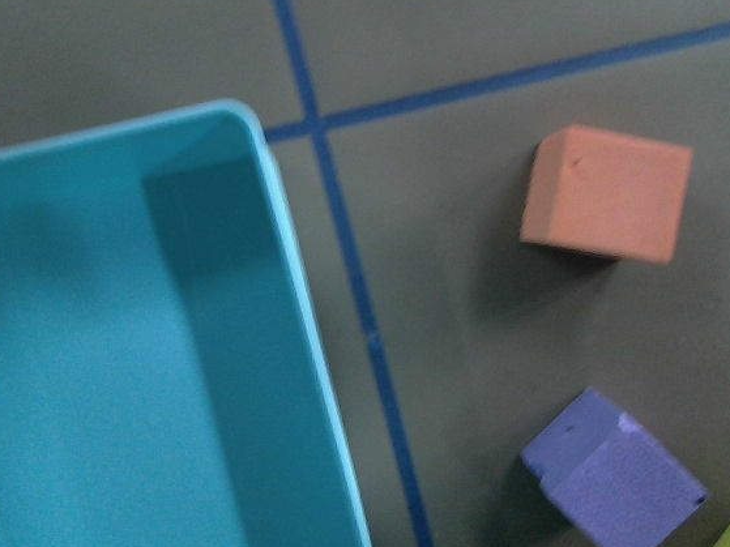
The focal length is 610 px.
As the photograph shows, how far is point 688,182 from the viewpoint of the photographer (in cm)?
36.0

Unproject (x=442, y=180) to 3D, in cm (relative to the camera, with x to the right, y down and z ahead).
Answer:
(4.6, -5.5, 36.0)

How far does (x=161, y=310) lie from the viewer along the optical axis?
365 millimetres

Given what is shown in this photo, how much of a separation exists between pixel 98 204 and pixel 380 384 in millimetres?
200

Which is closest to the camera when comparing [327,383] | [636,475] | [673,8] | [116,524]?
[327,383]

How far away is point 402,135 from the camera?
0.36 m

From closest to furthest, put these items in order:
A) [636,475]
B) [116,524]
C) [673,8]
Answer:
[636,475] < [673,8] < [116,524]

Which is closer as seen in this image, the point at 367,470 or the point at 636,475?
the point at 636,475

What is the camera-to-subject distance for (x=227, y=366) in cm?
36.8

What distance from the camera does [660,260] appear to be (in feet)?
1.00

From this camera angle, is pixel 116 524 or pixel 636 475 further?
pixel 116 524

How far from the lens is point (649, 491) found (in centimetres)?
31.6

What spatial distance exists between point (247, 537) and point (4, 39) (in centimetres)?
33.2

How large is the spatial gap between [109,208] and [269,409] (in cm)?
15.4

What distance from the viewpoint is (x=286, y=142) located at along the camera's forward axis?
0.36m

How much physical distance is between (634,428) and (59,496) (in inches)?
13.25

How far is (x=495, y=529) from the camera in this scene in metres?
0.38

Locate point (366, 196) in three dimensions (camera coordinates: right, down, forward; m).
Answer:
(0.001, -0.046, 0.361)

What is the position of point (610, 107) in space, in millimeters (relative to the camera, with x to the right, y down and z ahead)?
(145, -98, 356)

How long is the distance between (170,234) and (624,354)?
0.28 meters

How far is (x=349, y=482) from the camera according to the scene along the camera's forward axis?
27.3 centimetres

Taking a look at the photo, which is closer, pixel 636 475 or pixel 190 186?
pixel 636 475

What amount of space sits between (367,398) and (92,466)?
0.17m
